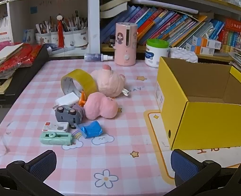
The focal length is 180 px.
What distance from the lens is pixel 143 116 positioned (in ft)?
1.371

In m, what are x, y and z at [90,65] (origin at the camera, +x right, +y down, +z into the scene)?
(-0.116, -0.125, 0.668)

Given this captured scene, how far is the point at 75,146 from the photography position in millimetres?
328

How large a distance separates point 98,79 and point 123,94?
0.093 meters

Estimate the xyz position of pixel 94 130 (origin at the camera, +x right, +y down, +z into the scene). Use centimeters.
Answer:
(-5.1, 6.4, 34.5)

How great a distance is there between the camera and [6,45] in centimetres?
67.3

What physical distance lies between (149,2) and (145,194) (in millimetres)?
702

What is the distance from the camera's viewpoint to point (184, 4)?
749 mm

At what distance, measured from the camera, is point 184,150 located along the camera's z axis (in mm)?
329

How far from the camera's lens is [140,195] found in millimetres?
248

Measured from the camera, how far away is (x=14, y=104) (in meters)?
0.436

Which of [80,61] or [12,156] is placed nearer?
[12,156]

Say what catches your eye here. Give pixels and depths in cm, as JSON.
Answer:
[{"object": "pink checked bench", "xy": [76, 165], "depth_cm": 28.9}, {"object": "empty yellow cardboard box", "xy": [217, 127], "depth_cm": 29.7}]

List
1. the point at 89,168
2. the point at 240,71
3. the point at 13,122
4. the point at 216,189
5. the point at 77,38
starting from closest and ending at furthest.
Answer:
the point at 216,189 → the point at 89,168 → the point at 13,122 → the point at 240,71 → the point at 77,38

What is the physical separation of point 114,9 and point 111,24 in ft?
0.272

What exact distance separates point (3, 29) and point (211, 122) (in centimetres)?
94.6

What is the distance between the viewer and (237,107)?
0.891 feet

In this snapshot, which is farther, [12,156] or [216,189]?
[12,156]
